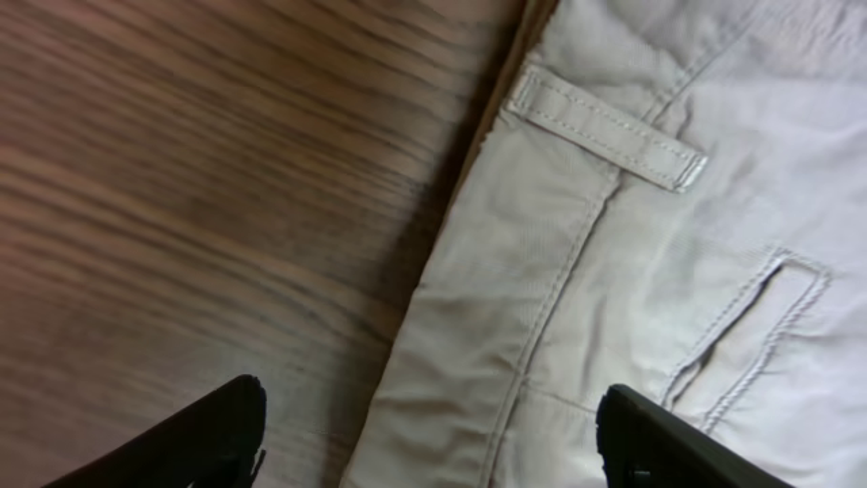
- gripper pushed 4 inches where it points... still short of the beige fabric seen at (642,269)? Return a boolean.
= False
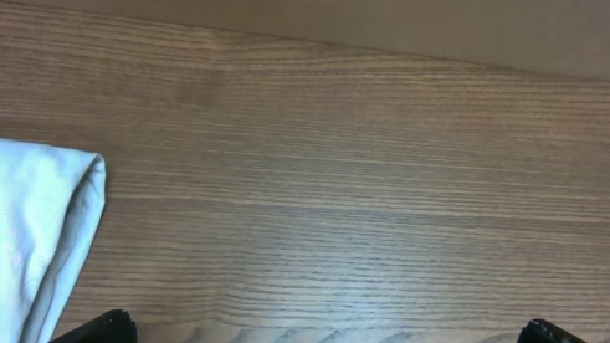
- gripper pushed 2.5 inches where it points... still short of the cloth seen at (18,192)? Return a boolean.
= True
